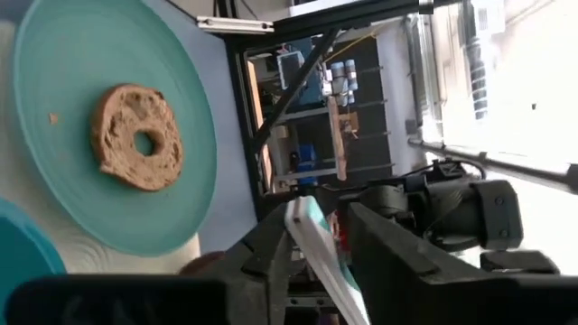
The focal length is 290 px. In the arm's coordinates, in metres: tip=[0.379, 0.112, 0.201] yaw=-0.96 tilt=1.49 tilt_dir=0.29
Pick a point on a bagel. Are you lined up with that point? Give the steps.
Bagel: at (133, 111)
Going straight down, the gripper lands at: (14, 264)
Offset right in the image ≈ 0.006 m
Offset up in the image ≈ 0.162 m
Image right, in the arm's axes = (cos(yaw), sin(yaw)) = (cos(-0.96), sin(-0.96)) = (0.574, -0.819)
Image up, in the arm's axes = (-sin(yaw), cos(yaw)) = (0.819, 0.574)
Move = offset right · image right + offset up · image up = 0.006 · (0.574, -0.819) + 0.162 · (0.819, 0.574) = (0.136, 0.088) m
Goal = tip + move = (0.379, 0.112) + (0.136, 0.088) = (0.515, 0.200) m
Distance to move = √(0.136² + 0.088²) = 0.162 m
Lined up (within 0.02 m)? 0.162 ≥ 0.02, so no
